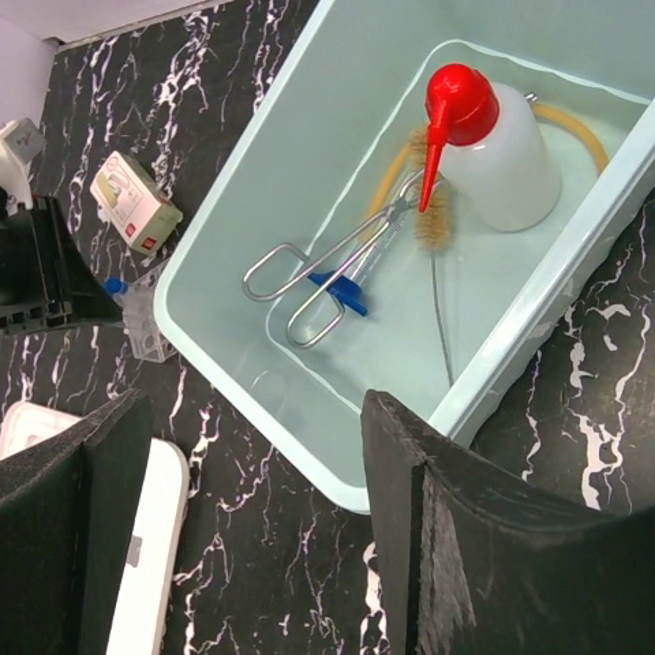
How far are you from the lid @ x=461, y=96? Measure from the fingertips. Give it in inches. 8.6 inches
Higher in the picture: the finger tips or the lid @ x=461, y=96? the lid @ x=461, y=96
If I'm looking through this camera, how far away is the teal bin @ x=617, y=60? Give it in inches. 12.7 inches
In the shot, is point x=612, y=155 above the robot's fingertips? yes
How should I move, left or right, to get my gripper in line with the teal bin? right
